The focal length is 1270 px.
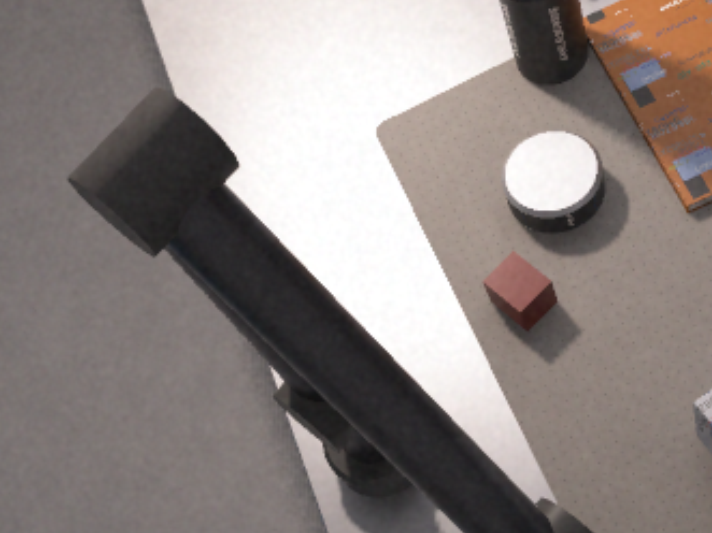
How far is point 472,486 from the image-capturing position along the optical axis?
796 mm

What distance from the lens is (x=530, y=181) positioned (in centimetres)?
105.3

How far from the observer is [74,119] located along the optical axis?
2216 mm

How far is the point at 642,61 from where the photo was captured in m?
1.105

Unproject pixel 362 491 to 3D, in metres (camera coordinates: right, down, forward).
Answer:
(0.005, 0.176, 0.985)

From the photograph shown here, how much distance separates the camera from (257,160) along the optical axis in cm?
118.7

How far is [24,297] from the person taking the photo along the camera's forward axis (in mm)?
2066

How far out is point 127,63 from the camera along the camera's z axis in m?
2.243

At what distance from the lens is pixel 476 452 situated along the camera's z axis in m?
0.802

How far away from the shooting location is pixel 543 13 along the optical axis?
3.437 ft
